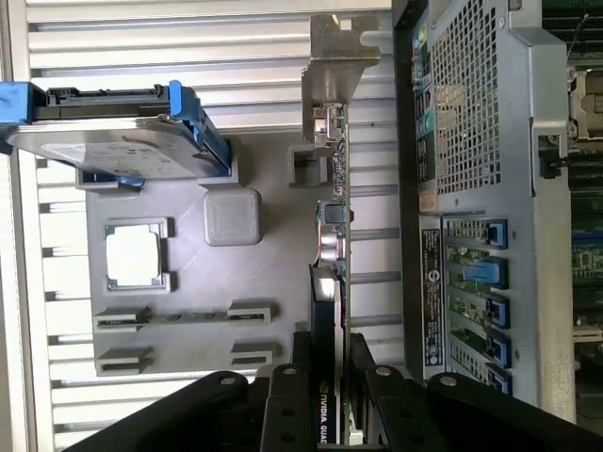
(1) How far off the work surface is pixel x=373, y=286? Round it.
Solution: Relative to the work surface, the height of pixel x=373, y=286 is 0 in.
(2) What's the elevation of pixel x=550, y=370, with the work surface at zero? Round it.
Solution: Pixel x=550, y=370 is 7 in above the work surface.
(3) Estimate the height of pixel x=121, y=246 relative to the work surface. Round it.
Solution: Relative to the work surface, the height of pixel x=121, y=246 is 1 in.
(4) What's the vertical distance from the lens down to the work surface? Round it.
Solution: The lens's height over the work surface is 13 in.
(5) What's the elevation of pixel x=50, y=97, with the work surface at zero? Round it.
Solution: Measured up from the work surface, pixel x=50, y=97 is at 6 in.
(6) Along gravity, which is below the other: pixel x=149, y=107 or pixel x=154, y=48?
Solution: Of pixel x=149, y=107 and pixel x=154, y=48, pixel x=154, y=48 is lower.
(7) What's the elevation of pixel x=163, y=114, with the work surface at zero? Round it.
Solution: Relative to the work surface, the height of pixel x=163, y=114 is 6 in.
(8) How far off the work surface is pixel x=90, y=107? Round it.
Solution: Relative to the work surface, the height of pixel x=90, y=107 is 6 in.
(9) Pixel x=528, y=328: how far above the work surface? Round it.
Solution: Measured up from the work surface, pixel x=528, y=328 is at 6 in.
